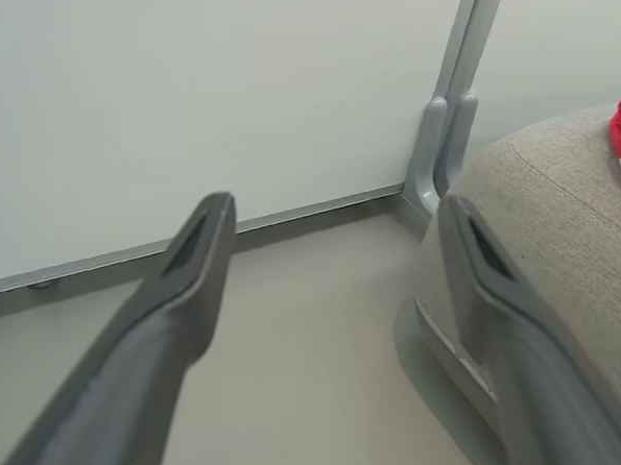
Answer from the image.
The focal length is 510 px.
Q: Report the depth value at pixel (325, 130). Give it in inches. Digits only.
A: 27.2
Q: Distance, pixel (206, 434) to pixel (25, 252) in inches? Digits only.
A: 11.3
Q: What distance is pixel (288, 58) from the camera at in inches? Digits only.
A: 23.2
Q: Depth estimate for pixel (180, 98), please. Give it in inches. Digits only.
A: 21.8
